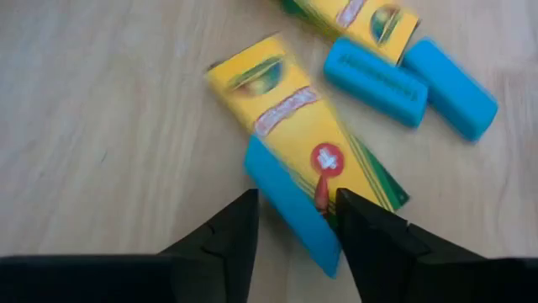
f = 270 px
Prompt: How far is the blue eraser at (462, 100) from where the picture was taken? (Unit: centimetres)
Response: 11.8 centimetres

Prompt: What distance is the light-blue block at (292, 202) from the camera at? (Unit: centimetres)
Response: 9.3 centimetres

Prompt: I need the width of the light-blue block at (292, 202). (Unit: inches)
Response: 0.4 inches

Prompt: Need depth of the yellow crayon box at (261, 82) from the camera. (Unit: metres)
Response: 0.107 metres

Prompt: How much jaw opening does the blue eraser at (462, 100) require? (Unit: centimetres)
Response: 2.0 centimetres

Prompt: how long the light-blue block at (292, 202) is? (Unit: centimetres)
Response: 5.0 centimetres

